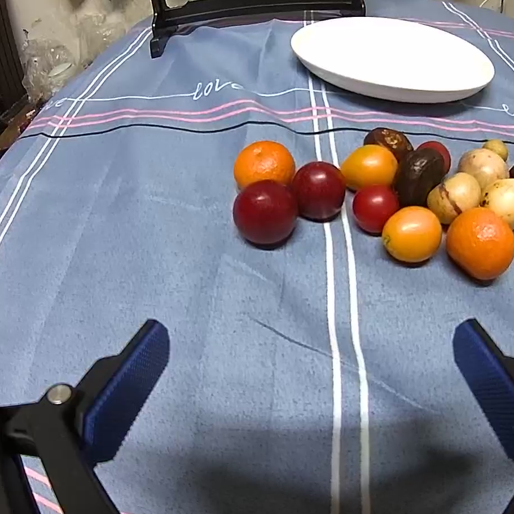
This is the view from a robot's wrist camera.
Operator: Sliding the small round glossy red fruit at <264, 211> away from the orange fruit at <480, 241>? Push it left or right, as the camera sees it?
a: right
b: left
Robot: b
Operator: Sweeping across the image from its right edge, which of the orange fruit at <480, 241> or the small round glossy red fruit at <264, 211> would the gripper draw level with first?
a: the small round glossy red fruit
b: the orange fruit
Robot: b
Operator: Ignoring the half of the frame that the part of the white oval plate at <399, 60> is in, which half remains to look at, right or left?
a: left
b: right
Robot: a
